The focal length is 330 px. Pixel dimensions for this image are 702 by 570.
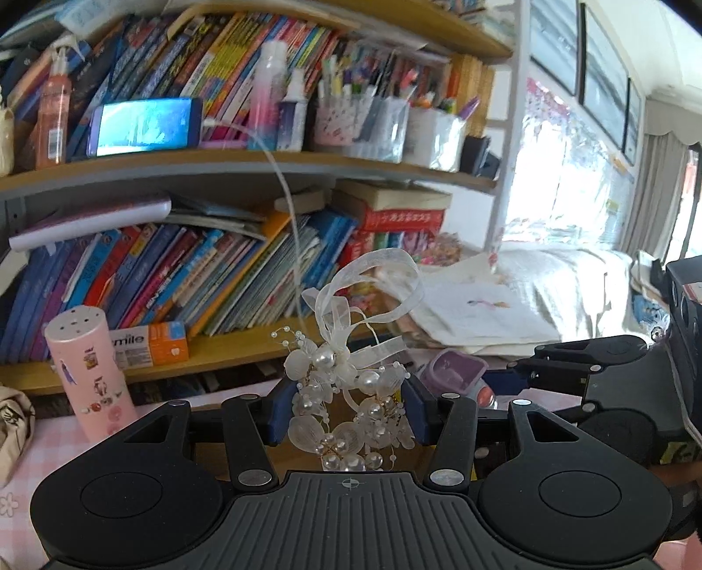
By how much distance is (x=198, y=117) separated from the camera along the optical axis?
0.335m

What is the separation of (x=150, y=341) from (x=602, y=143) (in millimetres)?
2359

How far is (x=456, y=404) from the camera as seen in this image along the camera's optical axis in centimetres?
9.6

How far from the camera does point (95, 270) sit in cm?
36.0

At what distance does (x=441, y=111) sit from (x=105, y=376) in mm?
581

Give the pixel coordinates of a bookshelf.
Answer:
(219, 167)

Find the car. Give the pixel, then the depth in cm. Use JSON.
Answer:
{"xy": [456, 372], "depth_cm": 19.2}

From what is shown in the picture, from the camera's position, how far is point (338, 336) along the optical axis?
150 millimetres

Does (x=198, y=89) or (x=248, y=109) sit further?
(x=248, y=109)

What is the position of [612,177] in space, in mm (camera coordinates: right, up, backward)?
(1908, 923, -1714)

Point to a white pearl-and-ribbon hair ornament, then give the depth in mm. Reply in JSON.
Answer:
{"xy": [346, 394], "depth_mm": 138}

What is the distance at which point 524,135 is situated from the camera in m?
1.013

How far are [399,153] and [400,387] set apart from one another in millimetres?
408

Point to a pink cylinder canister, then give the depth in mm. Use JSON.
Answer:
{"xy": [90, 376], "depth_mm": 265}

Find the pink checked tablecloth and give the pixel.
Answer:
(27,477)

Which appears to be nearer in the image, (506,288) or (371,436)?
(371,436)

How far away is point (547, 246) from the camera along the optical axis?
1.380m

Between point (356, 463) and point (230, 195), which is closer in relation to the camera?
point (356, 463)

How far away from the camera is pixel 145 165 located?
30.1 centimetres

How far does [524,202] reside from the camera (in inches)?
46.45

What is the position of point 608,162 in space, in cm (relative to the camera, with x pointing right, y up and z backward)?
(176.6, 97.2, -158.8)

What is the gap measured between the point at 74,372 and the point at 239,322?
11.51 inches
